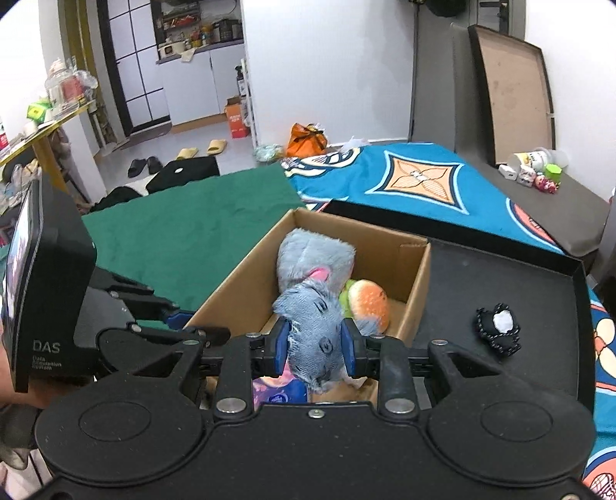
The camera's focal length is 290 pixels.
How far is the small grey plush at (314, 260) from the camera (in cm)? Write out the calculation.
Real size ~ 7.1 cm
Edges: (277, 260), (354, 261)
Size in pixels = sqrt((354 - 277)**2 + (261 - 260)**2) = 77 px
Distance = focal length * real size / size in pixels = 290 * 7.1 / 77 = 26.7 cm
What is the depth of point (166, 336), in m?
0.16
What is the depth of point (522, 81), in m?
0.58
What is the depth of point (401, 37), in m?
1.18
